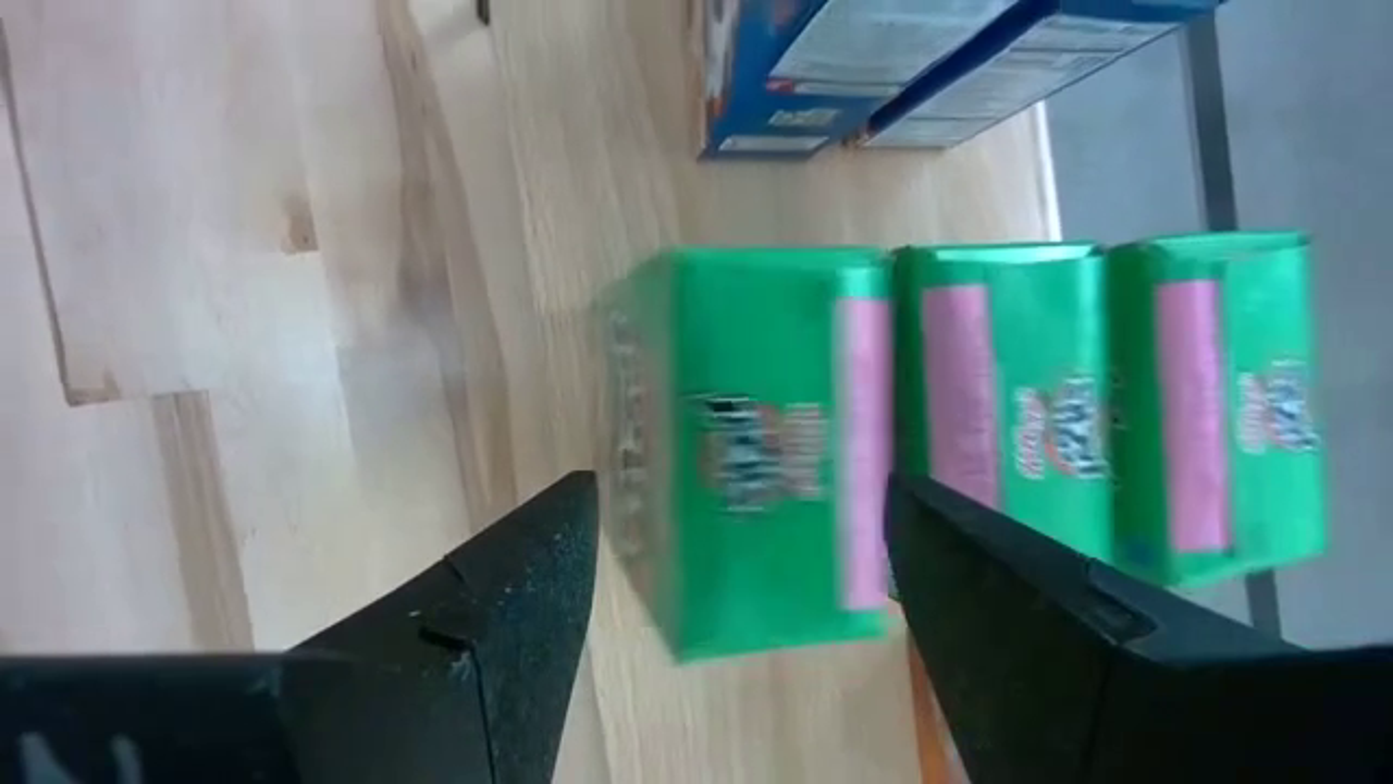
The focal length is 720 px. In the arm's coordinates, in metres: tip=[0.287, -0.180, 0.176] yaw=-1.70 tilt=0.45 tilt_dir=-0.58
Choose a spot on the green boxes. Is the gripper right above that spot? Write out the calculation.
Green boxes: at (958, 425)
Where the gripper would land: (736, 504)
Offset right in the picture ≈ 0.042 m
Offset up in the picture ≈ 0.013 m
Picture right, in the arm's axes = (cos(yaw), sin(yaw)) = (cos(-1.70), sin(-1.70)) = (-0.129, -0.992)
Picture up, in the arm's axes = (-sin(yaw), cos(yaw)) = (0.992, -0.129)
Move = offset right · picture right + offset up · picture up = 0.042 · (-0.129, -0.992) + 0.013 · (0.992, -0.129) = (0.007, -0.043) m
Target = tip + move = (0.287, -0.180) + (0.007, -0.043) = (0.294, -0.223) m
Length of the move = √(0.007² + (-0.043)²) = 0.044 m
Lined up (within 0.02 m)? 0.044 ≥ 0.02, so no
